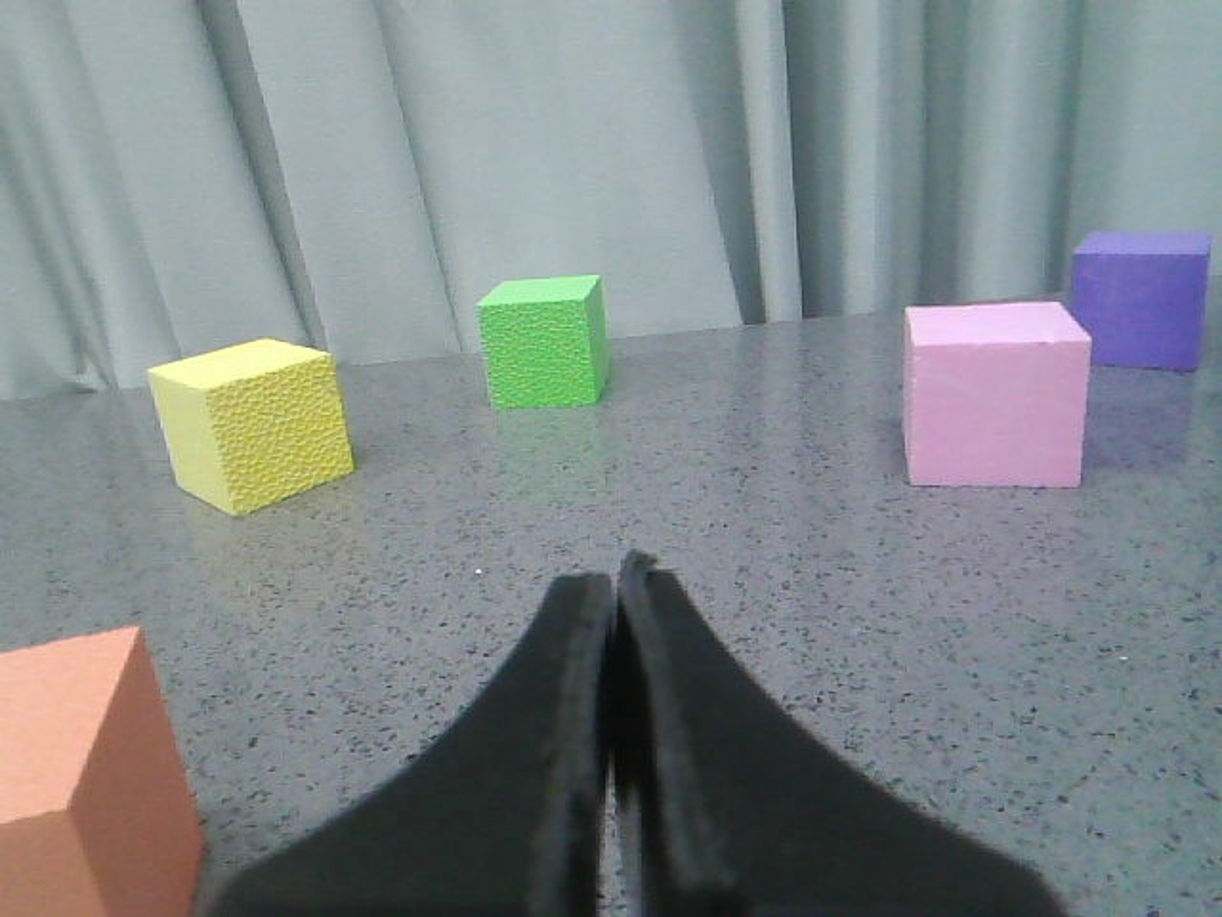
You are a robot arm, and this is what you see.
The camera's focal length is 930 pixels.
true width of the yellow cube at <251, 423> (metres) = 0.086
camera range to the yellow cube at <251, 423> (metres) = 0.410
